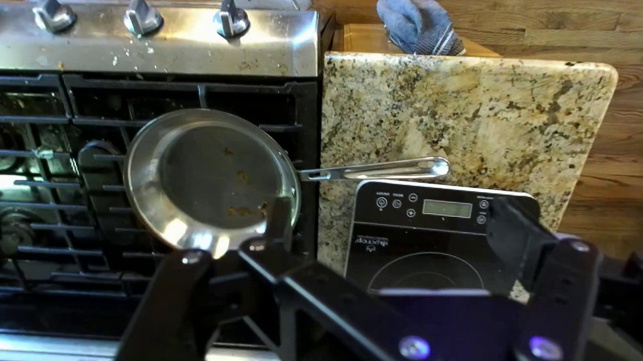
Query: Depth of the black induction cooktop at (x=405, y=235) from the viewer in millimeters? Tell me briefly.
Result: Depth: 604mm.
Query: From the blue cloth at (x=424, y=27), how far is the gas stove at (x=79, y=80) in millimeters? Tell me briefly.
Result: About 558mm, straight-line.
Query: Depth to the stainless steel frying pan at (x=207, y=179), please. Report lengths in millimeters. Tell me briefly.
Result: About 592mm from the camera.
